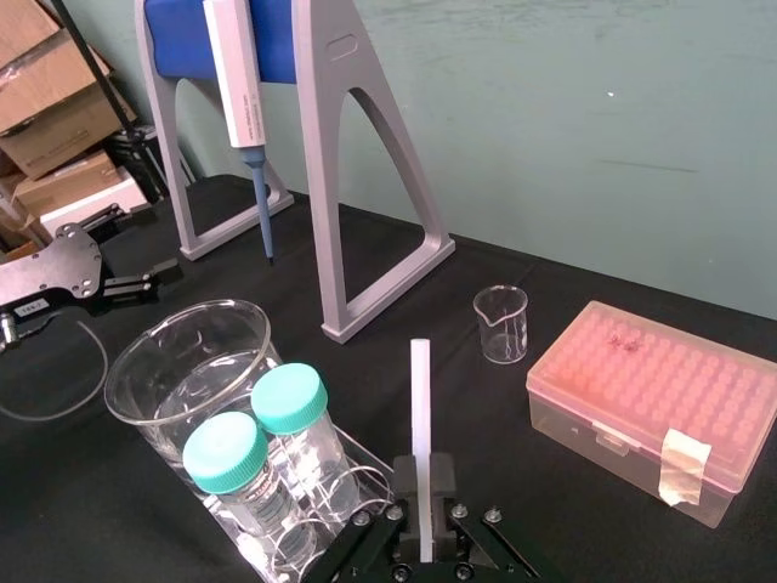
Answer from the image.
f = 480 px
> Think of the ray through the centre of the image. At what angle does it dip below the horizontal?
37°
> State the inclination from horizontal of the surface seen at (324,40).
89°
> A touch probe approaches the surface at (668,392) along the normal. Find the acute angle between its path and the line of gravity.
2°
